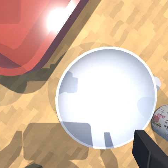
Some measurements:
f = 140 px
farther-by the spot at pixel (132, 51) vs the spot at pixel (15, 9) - 4 centimetres.
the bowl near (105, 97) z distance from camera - 21 centimetres.
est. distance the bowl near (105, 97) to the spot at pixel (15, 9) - 17 centimetres.
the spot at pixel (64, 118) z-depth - 18 centimetres.
